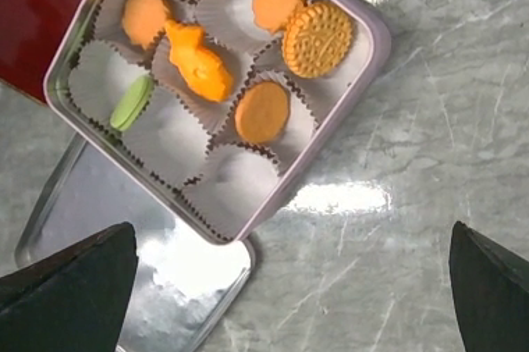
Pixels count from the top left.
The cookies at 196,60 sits 0.25 meters from the gripper's fingertips.
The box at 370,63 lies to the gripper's right.
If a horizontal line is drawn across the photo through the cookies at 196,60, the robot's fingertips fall below it.
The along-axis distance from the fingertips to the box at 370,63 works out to 0.17 meters.
